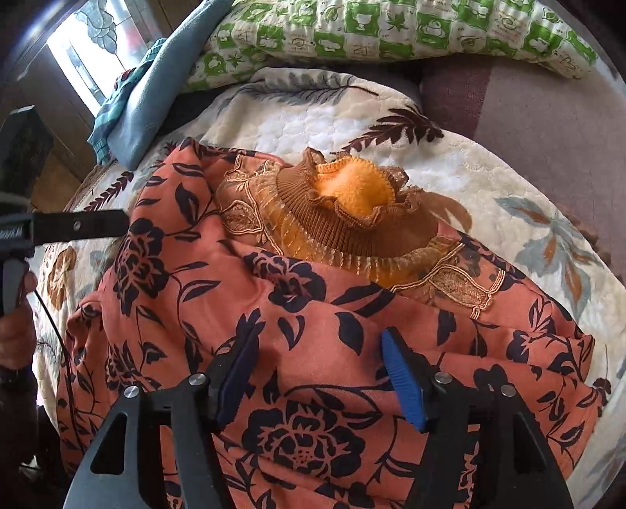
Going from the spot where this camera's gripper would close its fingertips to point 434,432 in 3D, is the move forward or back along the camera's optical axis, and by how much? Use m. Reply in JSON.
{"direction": "back", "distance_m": 0.080}

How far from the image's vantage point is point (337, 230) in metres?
0.15

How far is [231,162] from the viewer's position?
0.21 metres

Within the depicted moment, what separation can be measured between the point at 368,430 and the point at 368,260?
0.331 feet

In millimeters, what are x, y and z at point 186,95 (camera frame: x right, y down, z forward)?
(-227, -299, 292)

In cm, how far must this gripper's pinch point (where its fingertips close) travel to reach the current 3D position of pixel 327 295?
2.2

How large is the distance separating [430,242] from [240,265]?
132mm

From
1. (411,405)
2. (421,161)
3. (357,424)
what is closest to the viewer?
(411,405)

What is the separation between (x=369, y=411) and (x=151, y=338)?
138 millimetres

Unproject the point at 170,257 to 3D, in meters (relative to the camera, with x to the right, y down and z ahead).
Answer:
(-0.104, -0.008, 0.149)

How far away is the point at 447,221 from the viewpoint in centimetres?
17.9

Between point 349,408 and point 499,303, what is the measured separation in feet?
0.43

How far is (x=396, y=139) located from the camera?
0.21 m

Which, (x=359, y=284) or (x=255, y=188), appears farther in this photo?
(x=255, y=188)

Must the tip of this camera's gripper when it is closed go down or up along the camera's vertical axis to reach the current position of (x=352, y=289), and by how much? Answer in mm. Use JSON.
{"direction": "up", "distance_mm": 25}

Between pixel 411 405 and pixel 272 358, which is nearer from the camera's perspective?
pixel 411 405

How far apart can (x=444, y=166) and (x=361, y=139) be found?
0.09 metres

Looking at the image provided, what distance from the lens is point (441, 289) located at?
0.15 meters

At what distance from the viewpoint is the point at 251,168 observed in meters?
0.20

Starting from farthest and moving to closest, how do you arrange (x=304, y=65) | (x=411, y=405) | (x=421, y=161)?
(x=304, y=65) → (x=421, y=161) → (x=411, y=405)

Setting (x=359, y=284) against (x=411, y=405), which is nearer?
(x=411, y=405)

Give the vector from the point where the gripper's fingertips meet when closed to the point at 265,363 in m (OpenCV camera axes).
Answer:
(-0.027, 0.012, -0.015)

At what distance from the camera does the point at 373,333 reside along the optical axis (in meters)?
0.11

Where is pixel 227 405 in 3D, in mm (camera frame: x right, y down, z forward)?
(-29, 44, 66)

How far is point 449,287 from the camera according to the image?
15.0 centimetres

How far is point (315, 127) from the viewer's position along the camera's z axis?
24.4 centimetres

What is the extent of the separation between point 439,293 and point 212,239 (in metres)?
0.16
